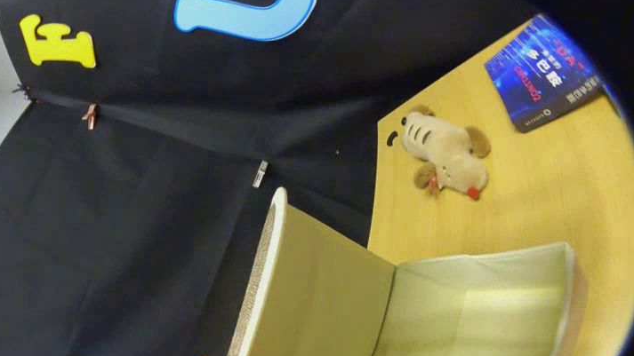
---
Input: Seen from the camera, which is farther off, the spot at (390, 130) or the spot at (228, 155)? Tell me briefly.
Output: The spot at (228, 155) is the more distant one.
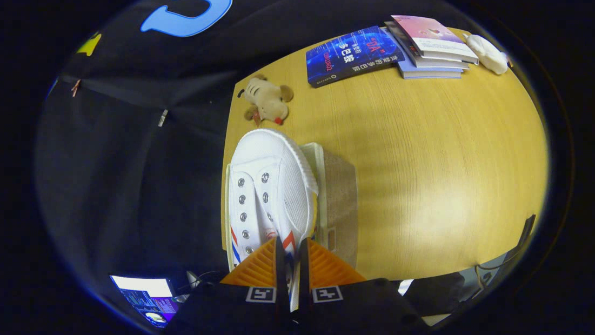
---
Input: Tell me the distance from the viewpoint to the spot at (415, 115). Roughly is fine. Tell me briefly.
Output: Looks like 296 mm.
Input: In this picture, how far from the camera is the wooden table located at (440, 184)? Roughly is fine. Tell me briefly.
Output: Estimated at 249 mm.
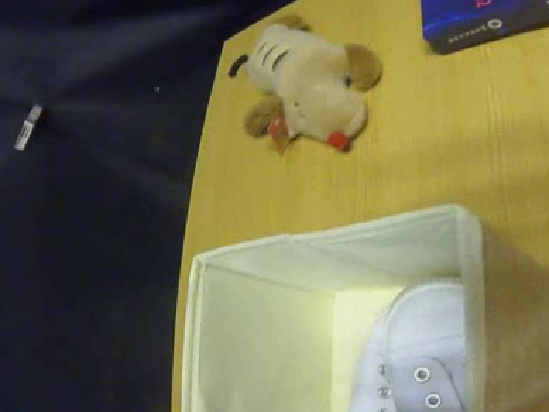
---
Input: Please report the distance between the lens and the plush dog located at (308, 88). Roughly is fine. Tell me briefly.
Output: Around 476 mm.
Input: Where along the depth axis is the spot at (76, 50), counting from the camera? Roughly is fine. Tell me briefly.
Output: It's roughly 890 mm from the lens.
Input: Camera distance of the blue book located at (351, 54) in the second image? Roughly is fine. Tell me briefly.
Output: 344 mm or so.
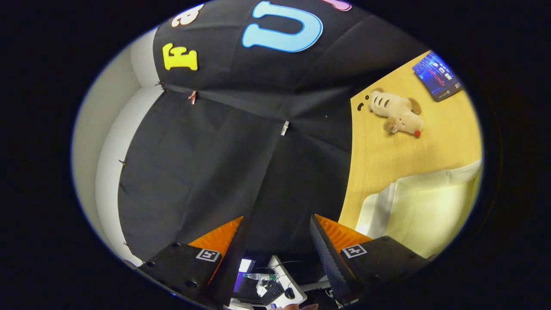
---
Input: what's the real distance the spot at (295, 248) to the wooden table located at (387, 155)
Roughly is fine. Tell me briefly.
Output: Just about 801 mm.
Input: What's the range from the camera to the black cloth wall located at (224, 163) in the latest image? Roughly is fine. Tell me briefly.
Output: About 793 mm from the camera.
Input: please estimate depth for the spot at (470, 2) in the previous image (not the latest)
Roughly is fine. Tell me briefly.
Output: I'd estimate 377 mm.
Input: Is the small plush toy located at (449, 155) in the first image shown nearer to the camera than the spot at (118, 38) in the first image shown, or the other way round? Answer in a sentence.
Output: The nearer one is the small plush toy located at (449, 155) in the first image shown.
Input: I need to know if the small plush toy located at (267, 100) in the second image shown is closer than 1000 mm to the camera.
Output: Yep.
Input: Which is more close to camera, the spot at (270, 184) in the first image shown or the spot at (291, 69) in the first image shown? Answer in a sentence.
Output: That would be the spot at (291, 69) in the first image shown.
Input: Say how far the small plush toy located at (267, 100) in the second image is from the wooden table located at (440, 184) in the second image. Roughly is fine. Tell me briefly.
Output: 485 mm
